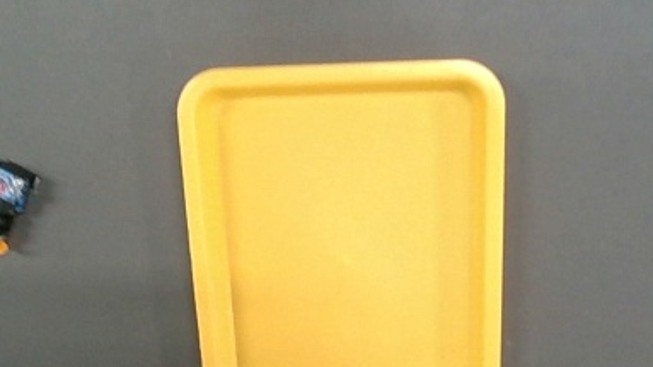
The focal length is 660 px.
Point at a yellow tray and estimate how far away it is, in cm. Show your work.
Location: (345, 183)
Edge pixels: (191, 251), (502, 251)
Apparent size = 502 - 191 = 311 px
Actual size: about 26.4 cm
Distance = focal length * actual size / apparent size = 660 * 26.4 / 311 = 56.0 cm
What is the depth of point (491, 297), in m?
0.567
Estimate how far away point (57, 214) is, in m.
0.597
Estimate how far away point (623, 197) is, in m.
0.563
